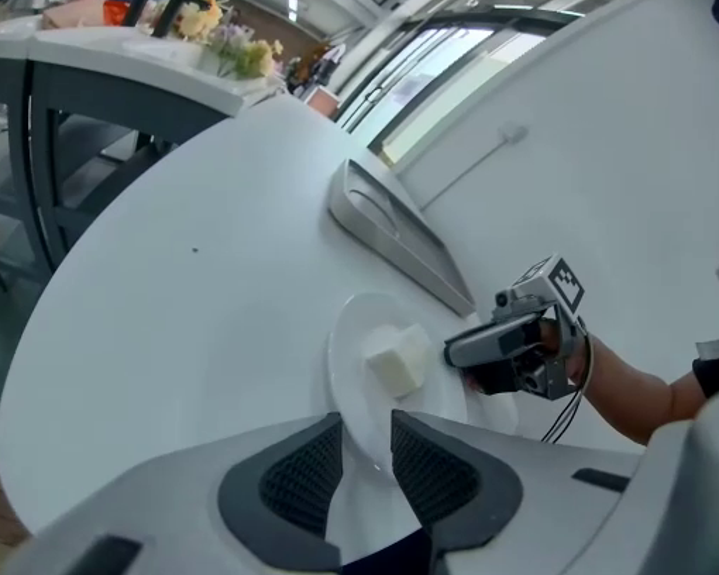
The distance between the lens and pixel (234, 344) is 9.8 cm.
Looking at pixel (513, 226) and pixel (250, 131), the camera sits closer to pixel (250, 131).
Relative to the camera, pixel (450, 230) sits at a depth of 79.0 cm.
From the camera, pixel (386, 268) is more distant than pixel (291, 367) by 15.1 cm.
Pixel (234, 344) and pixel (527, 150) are 103.3 cm apart.
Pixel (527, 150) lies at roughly 61.4 cm from the camera.
